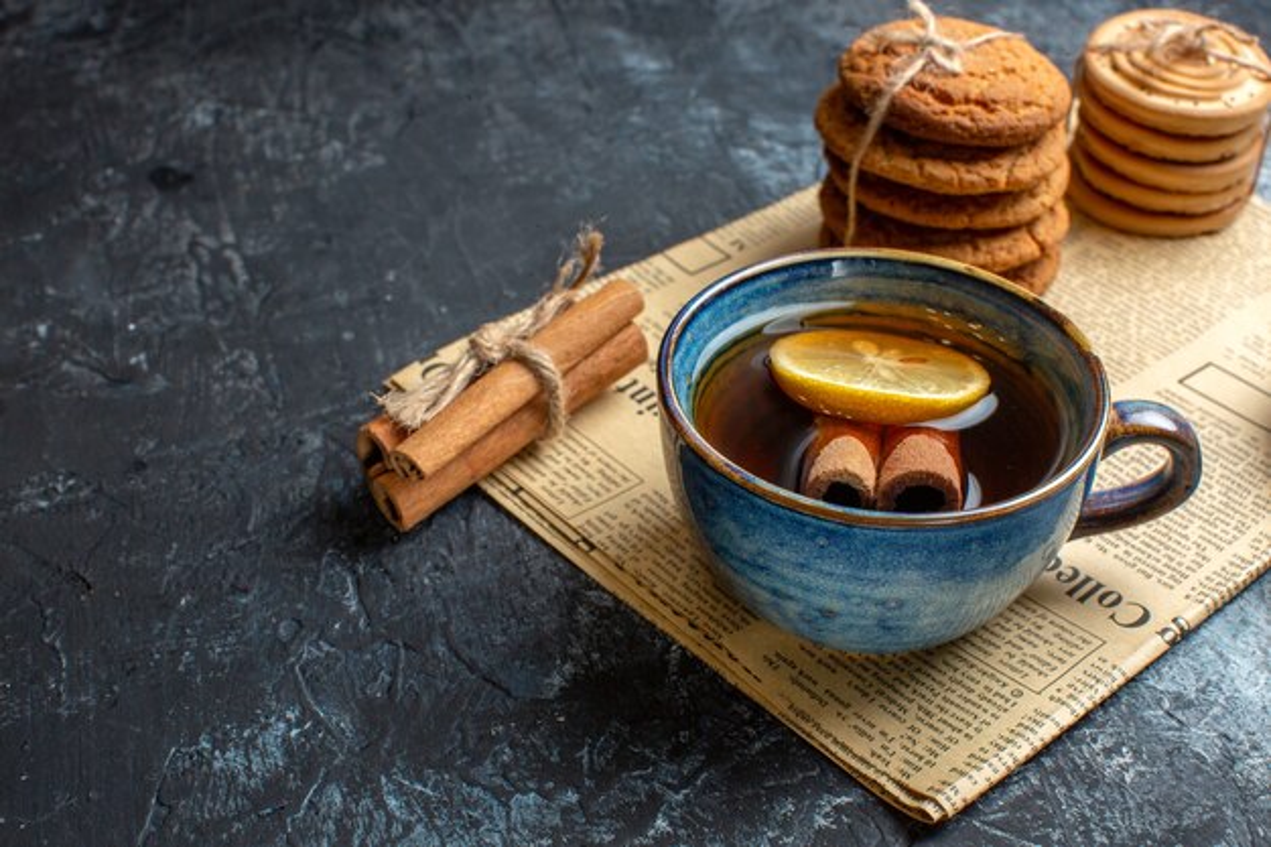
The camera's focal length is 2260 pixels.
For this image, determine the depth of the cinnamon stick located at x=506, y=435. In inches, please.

~23.4 inches

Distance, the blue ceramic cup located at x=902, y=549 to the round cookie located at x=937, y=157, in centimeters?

~16.6 centimeters

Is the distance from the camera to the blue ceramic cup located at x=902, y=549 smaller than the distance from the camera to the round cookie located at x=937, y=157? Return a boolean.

true

